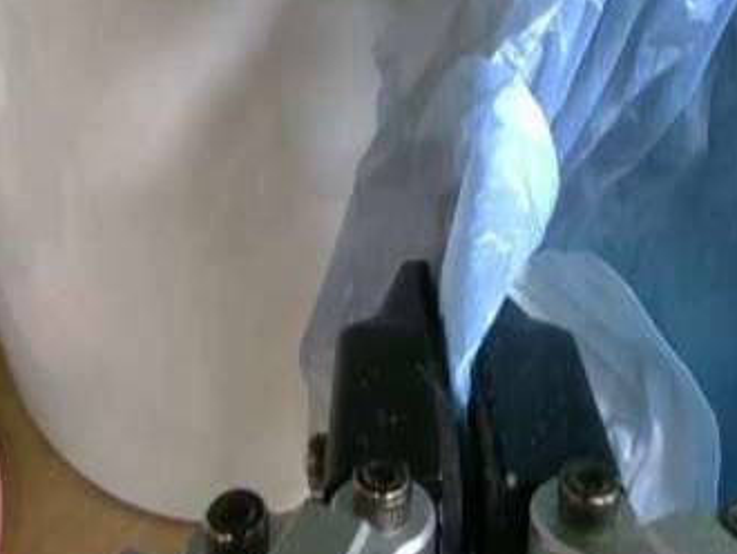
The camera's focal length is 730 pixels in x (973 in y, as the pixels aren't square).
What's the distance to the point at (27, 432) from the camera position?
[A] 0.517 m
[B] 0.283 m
[A]
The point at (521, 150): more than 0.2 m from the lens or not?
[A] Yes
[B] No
[B]
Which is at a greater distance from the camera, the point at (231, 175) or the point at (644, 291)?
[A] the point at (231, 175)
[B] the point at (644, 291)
[A]
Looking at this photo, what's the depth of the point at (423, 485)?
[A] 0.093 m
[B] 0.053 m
[A]
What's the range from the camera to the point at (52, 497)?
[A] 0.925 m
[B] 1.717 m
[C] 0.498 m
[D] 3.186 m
[C]
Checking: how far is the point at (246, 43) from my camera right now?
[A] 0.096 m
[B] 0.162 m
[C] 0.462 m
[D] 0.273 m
[D]
